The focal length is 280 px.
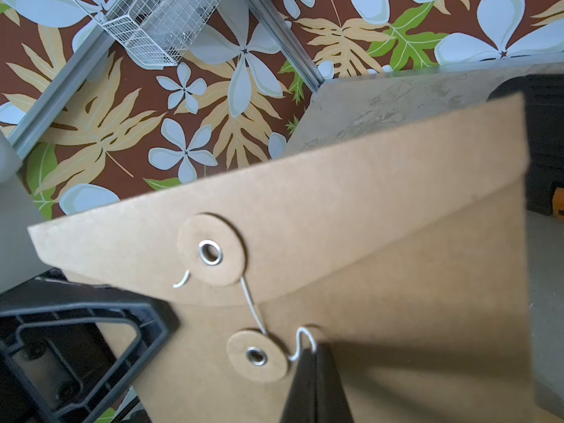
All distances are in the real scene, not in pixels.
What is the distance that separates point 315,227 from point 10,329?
0.459 ft

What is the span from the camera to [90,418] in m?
0.132

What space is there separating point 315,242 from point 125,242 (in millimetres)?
71

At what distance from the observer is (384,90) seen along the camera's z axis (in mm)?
579

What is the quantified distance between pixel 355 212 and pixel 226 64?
0.712 m

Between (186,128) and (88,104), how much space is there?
0.177 metres

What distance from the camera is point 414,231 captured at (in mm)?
60

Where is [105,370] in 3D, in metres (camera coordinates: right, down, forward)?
(-0.082, 0.069, 0.143)

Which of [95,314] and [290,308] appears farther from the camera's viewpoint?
[95,314]

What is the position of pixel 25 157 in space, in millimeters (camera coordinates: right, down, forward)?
(-434, -86, 527)

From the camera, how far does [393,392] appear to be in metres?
0.083

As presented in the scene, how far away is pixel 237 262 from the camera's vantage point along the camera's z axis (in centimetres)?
8.4

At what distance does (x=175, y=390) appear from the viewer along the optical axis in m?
0.135

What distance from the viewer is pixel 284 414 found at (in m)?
0.068

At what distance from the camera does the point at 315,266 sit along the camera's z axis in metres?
0.074

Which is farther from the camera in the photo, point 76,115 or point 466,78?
point 76,115

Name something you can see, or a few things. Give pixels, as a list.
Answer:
- white string (252, 305)

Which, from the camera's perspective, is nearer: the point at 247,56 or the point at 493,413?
the point at 493,413
